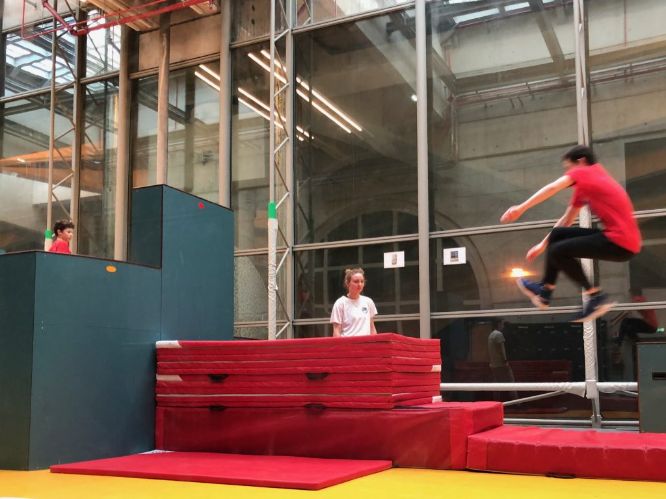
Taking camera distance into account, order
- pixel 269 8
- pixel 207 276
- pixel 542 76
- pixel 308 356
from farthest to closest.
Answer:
pixel 269 8 → pixel 542 76 → pixel 207 276 → pixel 308 356

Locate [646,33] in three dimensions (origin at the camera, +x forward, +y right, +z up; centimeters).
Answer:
(970, 422, 292)

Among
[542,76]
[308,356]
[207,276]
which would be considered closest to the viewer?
[308,356]

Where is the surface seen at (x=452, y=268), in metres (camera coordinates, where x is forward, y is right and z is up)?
(10.29, 1.72, -0.27)

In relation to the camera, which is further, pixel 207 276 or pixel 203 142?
pixel 203 142

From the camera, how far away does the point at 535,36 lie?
1031 centimetres

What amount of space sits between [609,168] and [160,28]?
793 centimetres

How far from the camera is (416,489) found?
4.44m

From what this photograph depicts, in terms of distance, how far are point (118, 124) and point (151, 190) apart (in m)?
6.83

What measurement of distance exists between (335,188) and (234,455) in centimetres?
599

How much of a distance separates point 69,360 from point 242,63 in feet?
24.9

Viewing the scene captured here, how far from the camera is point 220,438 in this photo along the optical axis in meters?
6.18

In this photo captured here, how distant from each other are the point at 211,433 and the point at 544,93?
6.80 m

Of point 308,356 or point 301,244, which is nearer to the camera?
point 308,356

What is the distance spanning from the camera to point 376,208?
35.8ft

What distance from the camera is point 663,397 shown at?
6941 mm

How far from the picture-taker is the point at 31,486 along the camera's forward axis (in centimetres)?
474

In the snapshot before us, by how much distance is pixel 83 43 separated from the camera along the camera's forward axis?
45.0 ft

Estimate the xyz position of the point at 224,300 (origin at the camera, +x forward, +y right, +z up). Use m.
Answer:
(7.41, -1.12, -0.53)

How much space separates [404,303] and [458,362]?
1.14 metres

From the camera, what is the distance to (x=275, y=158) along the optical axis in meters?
11.4

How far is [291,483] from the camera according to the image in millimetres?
4484
